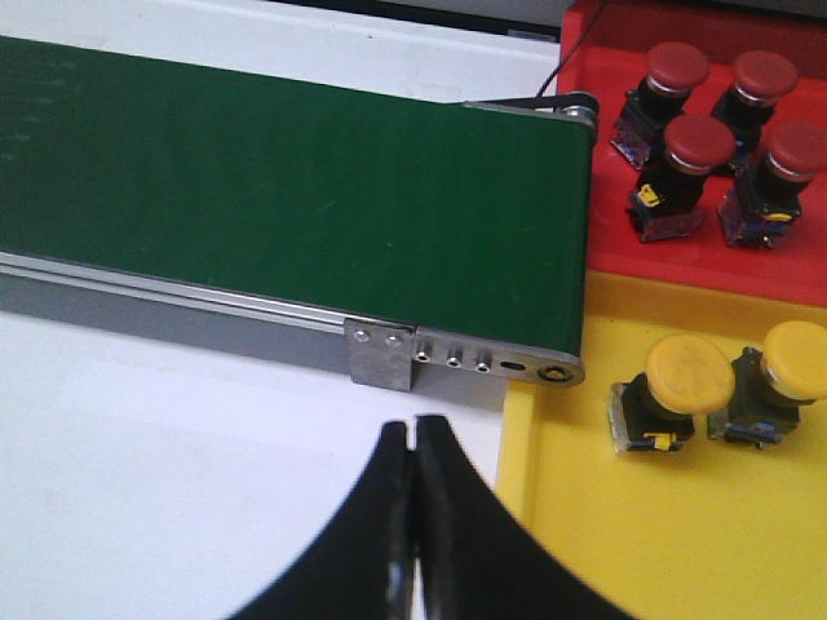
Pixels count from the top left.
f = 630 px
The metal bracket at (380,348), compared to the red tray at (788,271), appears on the left side in the image.
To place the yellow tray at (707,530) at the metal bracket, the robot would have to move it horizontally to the left in the image.
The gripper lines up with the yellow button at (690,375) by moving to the right.
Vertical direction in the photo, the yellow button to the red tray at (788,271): up.
